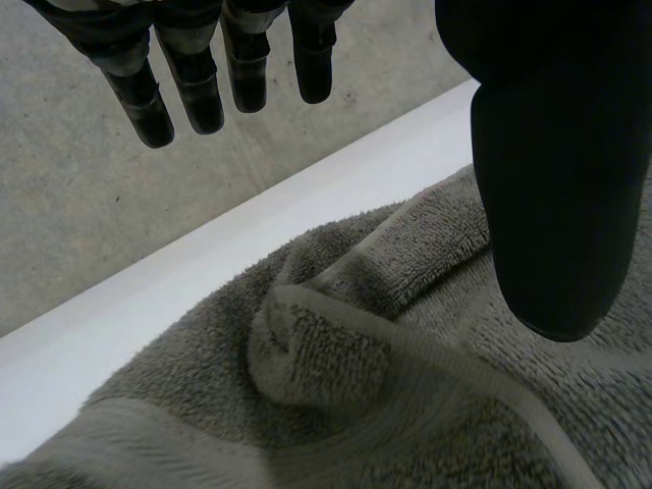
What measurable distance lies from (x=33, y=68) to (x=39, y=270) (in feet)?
0.936

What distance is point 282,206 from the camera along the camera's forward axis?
596 millimetres

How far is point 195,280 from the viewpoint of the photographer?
0.499 m

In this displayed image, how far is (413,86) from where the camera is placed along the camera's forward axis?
751 millimetres

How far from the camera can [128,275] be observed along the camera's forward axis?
0.605m

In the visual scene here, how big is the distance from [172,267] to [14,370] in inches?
8.37

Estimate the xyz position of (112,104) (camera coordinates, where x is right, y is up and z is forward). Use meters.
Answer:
(-0.313, 0.209, 0.579)

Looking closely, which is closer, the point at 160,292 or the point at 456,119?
the point at 160,292

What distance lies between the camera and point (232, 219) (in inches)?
25.07

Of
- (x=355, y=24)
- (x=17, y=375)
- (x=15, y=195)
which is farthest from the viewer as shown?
(x=355, y=24)

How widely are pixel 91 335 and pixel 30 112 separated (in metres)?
0.327

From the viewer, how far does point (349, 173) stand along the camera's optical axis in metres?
0.592

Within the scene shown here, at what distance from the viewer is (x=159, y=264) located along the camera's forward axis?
1.938ft

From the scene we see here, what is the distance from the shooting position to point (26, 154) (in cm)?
55.6

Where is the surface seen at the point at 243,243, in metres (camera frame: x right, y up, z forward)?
(-0.112, 0.005, 0.540)

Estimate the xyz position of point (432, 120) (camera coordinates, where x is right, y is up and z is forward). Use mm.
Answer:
(174, 210, 659)

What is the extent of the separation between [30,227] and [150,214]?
164 mm

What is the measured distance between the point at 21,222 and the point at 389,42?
66.0cm

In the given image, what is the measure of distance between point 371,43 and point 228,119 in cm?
28.7

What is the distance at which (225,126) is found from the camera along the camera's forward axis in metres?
0.644

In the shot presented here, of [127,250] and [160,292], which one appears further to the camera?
[127,250]

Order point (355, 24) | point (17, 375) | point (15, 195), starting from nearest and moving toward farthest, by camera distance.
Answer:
point (17, 375) < point (15, 195) < point (355, 24)

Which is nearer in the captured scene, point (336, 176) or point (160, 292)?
point (160, 292)
